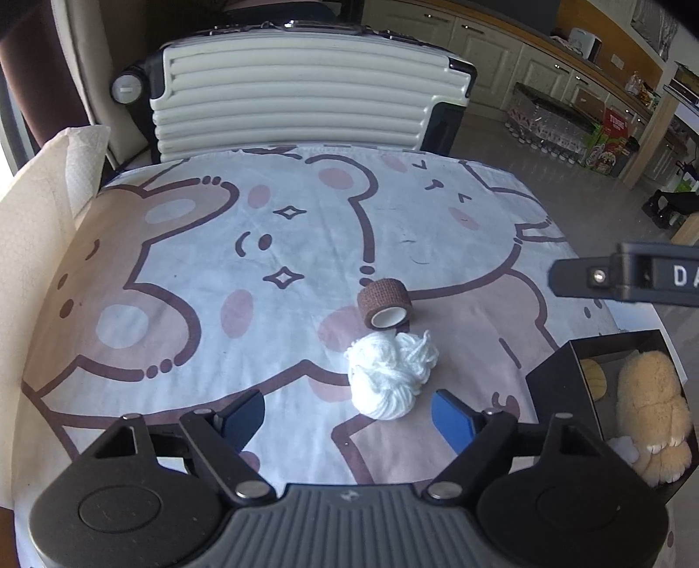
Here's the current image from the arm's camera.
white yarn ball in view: 1
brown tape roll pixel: (384,304)
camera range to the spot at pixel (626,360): 12 in
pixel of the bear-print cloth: (175,262)
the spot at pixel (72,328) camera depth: 10 in
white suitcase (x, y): (298,100)
